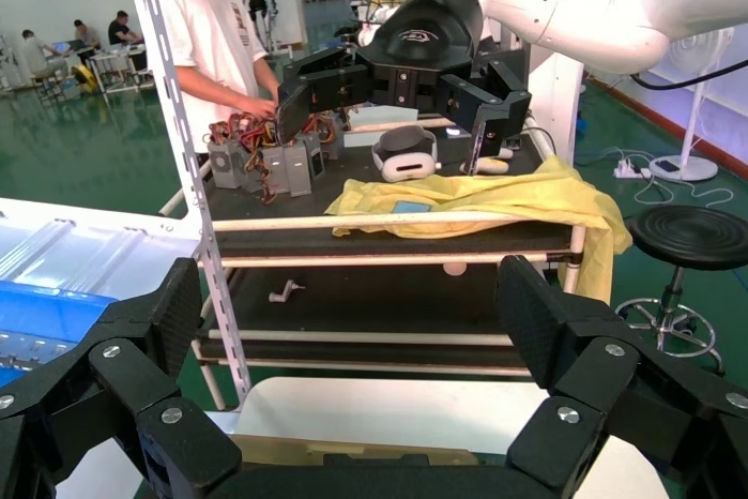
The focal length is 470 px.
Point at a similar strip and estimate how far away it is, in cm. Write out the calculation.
Pixel: (10, 347)
Opposite edges: (10, 367), (17, 332)
Size in the image = √((17 - 10)² + (367 - 332)²) = 36 px
Physical size ≈ 3.8 cm
Distance from the camera = focal length · physical size / size in the image = 470 · 3.8 / 36 = 49.6 cm
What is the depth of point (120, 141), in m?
4.53
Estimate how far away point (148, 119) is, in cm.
504.5
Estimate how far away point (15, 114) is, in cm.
513.7
